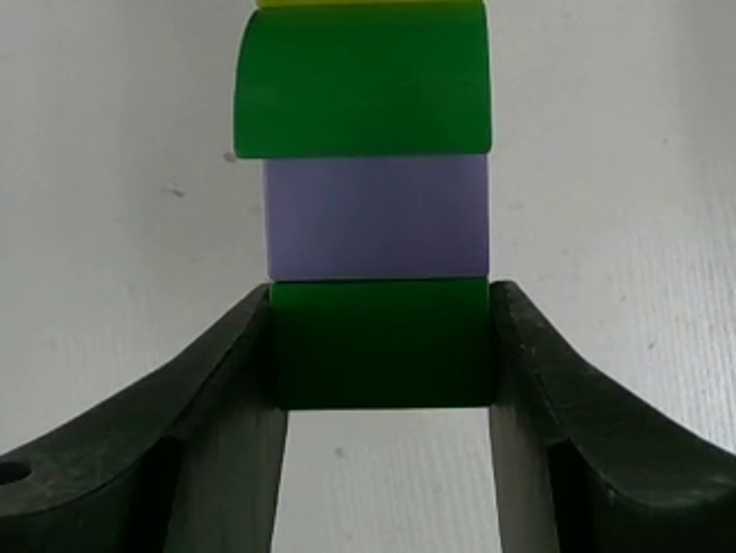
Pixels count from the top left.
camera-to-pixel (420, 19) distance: 0.12 m.
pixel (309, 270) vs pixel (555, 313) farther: Pixel (555, 313).
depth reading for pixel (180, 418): 0.09 m.
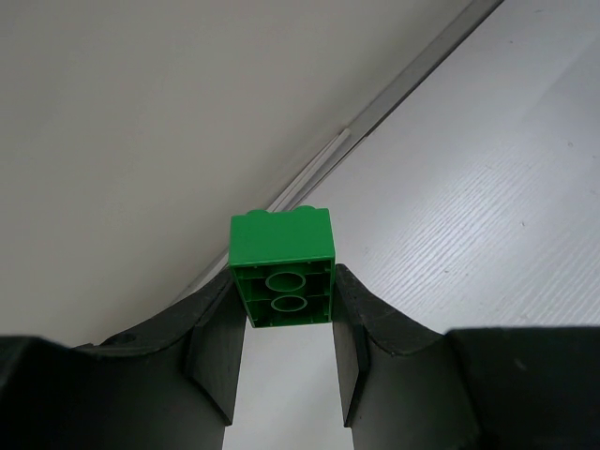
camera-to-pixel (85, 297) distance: 0.30 m.
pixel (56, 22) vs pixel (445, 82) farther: Pixel (445, 82).
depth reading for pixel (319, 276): 0.13 m.
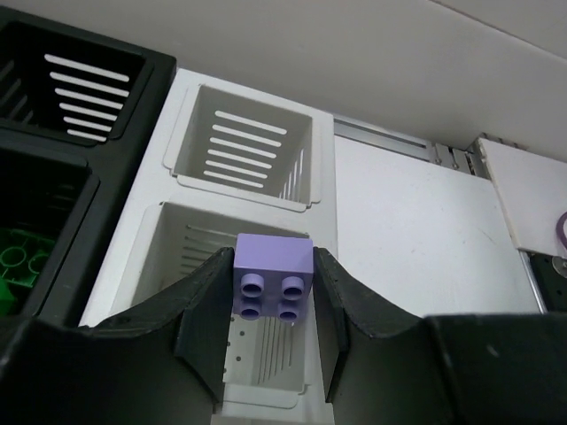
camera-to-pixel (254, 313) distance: 0.15 m.
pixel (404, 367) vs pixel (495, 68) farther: Pixel (495, 68).
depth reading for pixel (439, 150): 0.51 m.
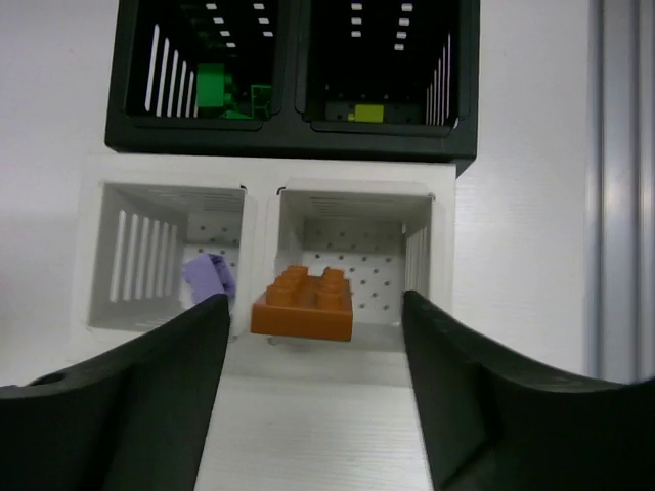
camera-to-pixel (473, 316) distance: 0.32 m.
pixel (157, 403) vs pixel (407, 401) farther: Pixel (407, 401).
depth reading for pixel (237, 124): 0.20 m.
